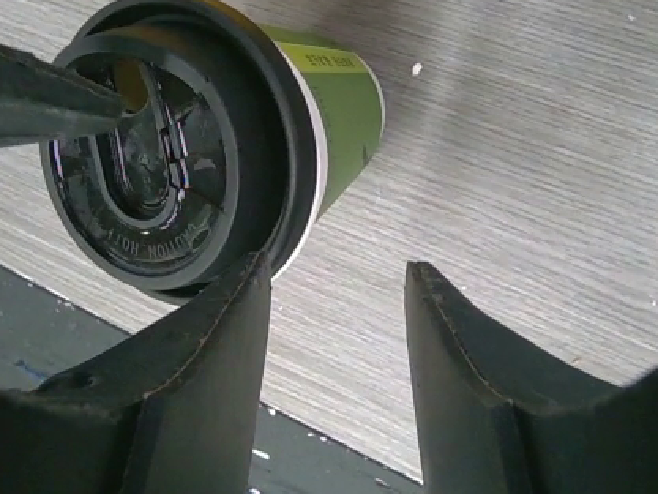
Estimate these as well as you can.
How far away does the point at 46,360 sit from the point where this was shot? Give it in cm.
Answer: 39.0 cm
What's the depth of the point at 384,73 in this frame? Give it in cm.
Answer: 25.6 cm
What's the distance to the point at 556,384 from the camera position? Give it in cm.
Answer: 7.5 cm
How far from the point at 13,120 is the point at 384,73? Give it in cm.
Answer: 16.7 cm
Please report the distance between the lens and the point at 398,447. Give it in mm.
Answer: 312 mm
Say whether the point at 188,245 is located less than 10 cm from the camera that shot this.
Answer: nope
